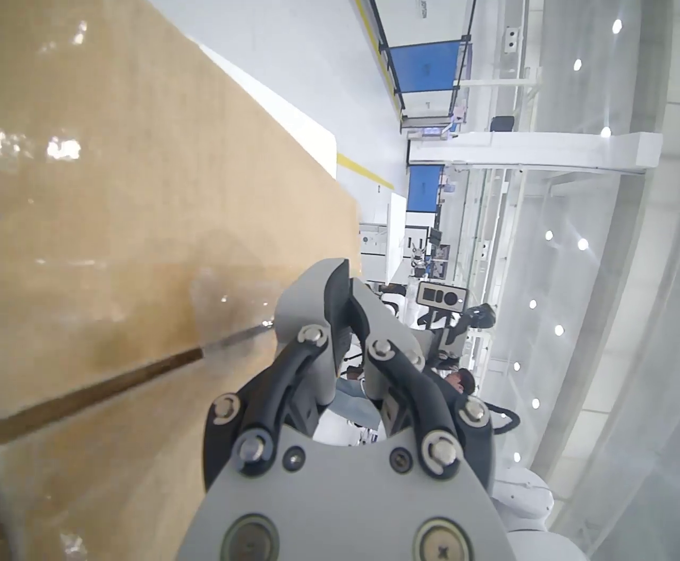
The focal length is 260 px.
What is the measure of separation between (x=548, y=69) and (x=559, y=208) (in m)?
2.554

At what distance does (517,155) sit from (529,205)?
4.321ft

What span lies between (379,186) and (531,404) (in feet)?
19.059

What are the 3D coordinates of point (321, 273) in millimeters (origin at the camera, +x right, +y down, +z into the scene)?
(-12, -3, 117)

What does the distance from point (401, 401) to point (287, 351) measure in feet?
0.133

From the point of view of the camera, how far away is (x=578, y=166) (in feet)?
12.597

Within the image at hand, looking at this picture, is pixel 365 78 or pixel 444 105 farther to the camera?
pixel 444 105

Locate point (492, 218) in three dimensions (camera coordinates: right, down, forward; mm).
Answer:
(3399, -1459, 5885)

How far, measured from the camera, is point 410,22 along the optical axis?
267.4 cm

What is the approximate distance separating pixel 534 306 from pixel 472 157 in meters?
3.560

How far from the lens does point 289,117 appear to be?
0.428 metres

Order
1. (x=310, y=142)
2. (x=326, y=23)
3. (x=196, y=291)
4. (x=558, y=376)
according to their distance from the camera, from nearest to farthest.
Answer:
1. (x=196, y=291)
2. (x=310, y=142)
3. (x=326, y=23)
4. (x=558, y=376)

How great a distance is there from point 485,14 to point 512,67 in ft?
3.261

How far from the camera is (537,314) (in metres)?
5.536

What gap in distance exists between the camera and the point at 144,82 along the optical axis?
0.074 meters

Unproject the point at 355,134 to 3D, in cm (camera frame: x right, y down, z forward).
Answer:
(9.0, -161.3, 276.6)

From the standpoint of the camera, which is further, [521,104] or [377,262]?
[521,104]

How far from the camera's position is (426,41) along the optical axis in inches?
116.77

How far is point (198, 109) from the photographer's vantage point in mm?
93

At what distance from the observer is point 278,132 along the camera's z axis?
0.474 ft

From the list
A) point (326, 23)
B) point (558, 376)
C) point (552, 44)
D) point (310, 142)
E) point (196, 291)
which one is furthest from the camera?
point (558, 376)

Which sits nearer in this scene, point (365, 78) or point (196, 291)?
point (196, 291)

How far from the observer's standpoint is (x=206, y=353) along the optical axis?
0.334ft
